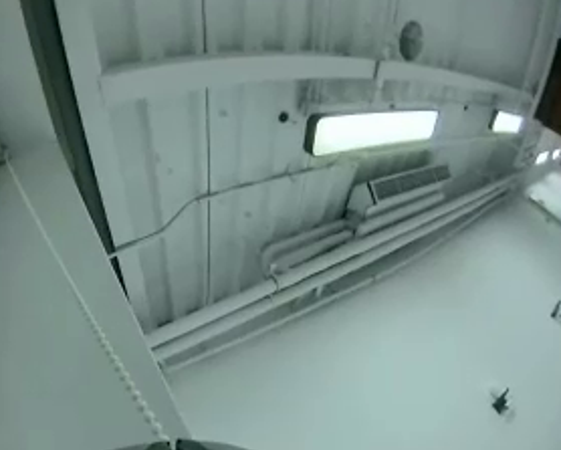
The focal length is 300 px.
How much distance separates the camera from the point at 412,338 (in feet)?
8.165

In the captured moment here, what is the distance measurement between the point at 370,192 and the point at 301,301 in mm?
995

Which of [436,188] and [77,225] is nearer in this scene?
[77,225]

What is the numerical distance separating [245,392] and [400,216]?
1.989 m

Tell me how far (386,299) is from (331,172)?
123.5 cm

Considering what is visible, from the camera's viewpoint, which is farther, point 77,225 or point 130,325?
point 77,225

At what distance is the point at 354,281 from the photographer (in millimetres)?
2714

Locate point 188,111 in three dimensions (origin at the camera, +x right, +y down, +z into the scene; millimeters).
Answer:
(-412, -559, 1431)

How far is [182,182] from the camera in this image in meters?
1.601

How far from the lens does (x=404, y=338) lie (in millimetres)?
2476

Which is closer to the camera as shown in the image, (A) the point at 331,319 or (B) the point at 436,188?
(A) the point at 331,319

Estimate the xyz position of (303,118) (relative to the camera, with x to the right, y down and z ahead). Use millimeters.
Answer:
(154, -644, 1918)

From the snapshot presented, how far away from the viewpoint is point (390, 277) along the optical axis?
9.766 feet

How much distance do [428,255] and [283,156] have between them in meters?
2.233

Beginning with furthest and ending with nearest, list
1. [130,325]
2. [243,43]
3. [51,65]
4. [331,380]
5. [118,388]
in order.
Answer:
[331,380] > [243,43] > [51,65] > [130,325] > [118,388]

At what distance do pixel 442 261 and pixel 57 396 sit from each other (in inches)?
146.26

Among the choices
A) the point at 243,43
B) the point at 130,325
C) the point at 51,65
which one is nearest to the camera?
the point at 130,325

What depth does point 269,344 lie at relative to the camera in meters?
2.167

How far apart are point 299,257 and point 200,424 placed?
1.344 metres

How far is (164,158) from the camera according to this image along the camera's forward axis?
1.460 metres

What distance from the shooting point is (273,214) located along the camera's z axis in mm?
2202

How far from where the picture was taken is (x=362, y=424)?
184.6cm

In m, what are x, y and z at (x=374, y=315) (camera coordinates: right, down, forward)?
(0.818, 0.734, 2.588)
